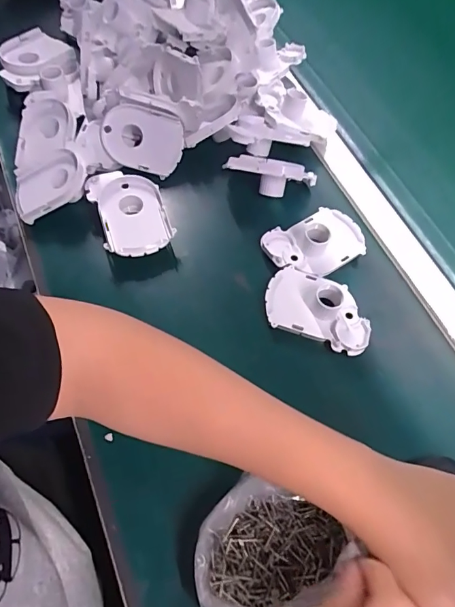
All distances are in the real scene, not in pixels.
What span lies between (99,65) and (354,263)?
360 millimetres

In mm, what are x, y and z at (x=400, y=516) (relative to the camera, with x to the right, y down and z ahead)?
(96, 119, 240)

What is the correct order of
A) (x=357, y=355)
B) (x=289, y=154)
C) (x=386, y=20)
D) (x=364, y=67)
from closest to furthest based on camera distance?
1. (x=357, y=355)
2. (x=289, y=154)
3. (x=386, y=20)
4. (x=364, y=67)

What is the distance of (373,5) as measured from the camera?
1361 mm

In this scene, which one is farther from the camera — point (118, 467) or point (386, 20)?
point (386, 20)

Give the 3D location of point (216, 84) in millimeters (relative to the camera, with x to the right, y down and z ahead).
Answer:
(-12, -250, 491)

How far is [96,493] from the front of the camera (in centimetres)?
33.8

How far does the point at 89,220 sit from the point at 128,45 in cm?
21.5

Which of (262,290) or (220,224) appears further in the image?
(220,224)

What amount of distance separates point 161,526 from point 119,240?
25.6cm

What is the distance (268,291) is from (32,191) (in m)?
0.273

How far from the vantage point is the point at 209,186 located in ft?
1.623

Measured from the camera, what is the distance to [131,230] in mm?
428

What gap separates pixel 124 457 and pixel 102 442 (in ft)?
0.072

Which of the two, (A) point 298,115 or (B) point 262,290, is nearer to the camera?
(B) point 262,290

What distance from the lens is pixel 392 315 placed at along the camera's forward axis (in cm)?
45.1

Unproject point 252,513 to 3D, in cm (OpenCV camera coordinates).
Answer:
(1.8, 15.3, 31.3)

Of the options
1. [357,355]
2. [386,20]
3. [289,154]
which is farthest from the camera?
[386,20]

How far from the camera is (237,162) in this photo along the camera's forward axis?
44.9 cm

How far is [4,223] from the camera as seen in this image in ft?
2.238

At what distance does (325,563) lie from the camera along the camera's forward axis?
0.980 ft

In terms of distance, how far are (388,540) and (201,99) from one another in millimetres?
437

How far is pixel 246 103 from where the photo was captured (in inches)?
20.17
